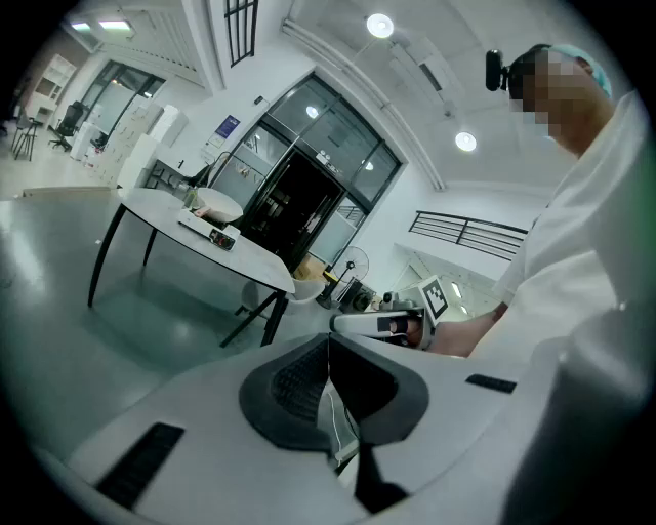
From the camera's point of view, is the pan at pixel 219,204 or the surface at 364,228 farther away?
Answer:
The surface at 364,228.
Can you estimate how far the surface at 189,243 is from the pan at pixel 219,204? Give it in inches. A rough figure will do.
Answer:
13 in.
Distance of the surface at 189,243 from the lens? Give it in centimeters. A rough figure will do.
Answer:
54 cm.
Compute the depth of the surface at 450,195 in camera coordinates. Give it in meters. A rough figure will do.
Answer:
3.53 m.
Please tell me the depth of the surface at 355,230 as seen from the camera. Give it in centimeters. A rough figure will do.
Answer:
408 cm.
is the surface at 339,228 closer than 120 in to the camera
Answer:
No.
